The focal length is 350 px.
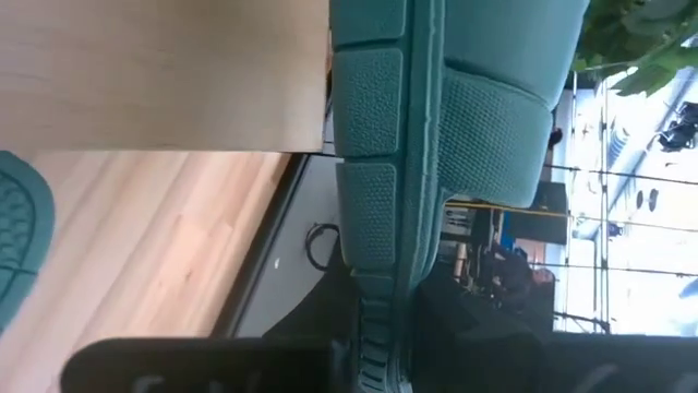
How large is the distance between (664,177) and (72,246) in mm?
4707

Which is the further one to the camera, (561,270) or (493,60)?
(561,270)

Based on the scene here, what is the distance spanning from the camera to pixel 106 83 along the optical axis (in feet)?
0.380

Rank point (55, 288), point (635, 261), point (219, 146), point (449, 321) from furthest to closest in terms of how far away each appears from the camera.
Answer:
point (635, 261)
point (55, 288)
point (219, 146)
point (449, 321)

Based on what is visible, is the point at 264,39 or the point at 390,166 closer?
the point at 390,166

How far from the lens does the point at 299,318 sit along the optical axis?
64 millimetres

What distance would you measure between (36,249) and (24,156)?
0.090 m

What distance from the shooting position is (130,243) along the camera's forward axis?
280 mm

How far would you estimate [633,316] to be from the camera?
3.417 m

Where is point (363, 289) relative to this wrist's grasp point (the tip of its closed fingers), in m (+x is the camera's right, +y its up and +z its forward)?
(-0.006, -0.001, -0.031)

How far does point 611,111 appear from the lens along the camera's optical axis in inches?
150.10

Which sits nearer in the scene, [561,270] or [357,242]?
[357,242]

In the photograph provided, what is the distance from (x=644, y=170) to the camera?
3600mm

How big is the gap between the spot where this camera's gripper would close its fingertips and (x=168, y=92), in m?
0.104

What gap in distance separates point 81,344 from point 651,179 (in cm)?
467.7

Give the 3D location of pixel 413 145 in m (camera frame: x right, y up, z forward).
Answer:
(0.014, 0.011, 0.071)

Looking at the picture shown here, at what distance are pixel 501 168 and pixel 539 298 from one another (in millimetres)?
3424

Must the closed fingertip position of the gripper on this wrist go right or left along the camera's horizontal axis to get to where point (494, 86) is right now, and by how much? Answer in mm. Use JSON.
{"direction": "right", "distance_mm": 20}

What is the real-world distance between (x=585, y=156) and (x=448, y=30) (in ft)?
15.037

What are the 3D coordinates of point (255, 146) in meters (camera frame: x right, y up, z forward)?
(-0.048, 0.028, 0.191)

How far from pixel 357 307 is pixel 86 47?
0.114 metres

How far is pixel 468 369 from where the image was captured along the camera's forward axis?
0.057 meters

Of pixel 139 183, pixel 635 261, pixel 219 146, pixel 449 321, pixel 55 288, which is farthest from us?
pixel 635 261

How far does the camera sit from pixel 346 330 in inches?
2.38

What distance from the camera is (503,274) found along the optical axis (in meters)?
2.802

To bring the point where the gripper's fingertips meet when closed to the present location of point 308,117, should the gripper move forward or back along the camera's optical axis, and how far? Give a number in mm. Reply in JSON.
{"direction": "forward", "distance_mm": 119}

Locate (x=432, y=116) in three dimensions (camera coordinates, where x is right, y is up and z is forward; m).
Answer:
(0.017, 0.017, 0.071)
